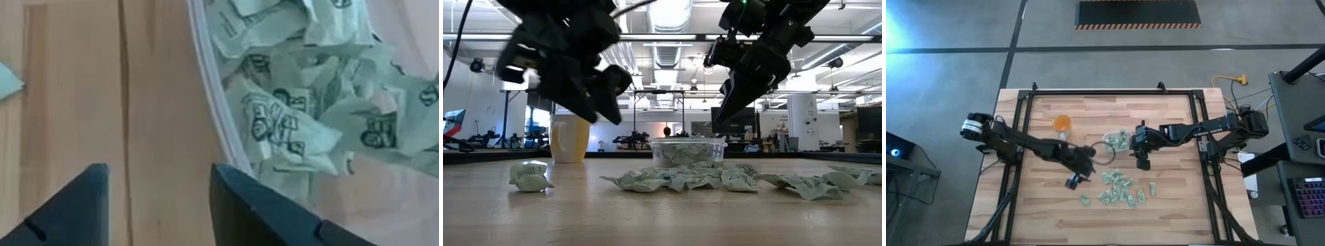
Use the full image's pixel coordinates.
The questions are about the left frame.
Query: The spot at (264, 147) is less than 110 millimetres from camera, true? Return JSON.
Result: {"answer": false}
Query: From the camera, how far is the spot at (43, 215)? (Unit: mm) Return JSON.
Result: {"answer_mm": 72}
Query: In this photo, does the spot at (348, 174) lie less than 100 millimetres from the point the shot was taken from? Return JSON.
Result: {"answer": false}
Query: Would you say the spot at (161, 210) lies more than 390 millimetres from where the camera is? Return JSON.
Result: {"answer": false}
Query: Could you work out the distance between the spot at (264, 147) and the spot at (161, 210)? (Unit: mm) Return JSON.
Result: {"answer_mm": 53}
